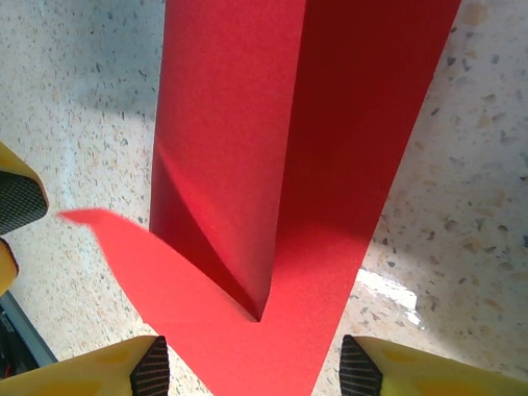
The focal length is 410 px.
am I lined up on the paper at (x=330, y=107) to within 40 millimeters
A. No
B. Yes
A
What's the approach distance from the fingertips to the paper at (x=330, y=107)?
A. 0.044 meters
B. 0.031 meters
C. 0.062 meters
B
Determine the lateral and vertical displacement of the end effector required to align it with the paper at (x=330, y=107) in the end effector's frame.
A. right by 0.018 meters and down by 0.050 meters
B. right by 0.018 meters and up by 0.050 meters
B
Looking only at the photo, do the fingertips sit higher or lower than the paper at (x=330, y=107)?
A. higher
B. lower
B
